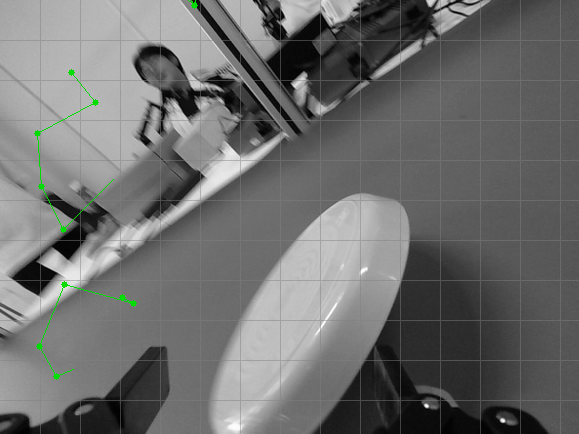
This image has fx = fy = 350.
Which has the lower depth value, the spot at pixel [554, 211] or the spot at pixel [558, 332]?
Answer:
That would be the spot at pixel [558, 332].
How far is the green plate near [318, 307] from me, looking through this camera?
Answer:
Roughly 6.8 inches.
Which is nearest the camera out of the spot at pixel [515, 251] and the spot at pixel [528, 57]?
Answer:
That would be the spot at pixel [515, 251].
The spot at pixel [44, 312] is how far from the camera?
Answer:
I'd say 41.2 inches.
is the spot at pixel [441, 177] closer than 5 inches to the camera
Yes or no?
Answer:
No
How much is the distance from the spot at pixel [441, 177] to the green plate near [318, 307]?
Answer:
Close to 7.0 inches.
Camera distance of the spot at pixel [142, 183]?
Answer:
About 39.7 inches from the camera.
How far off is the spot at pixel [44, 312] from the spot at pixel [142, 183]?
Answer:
About 19.7 inches, straight-line.
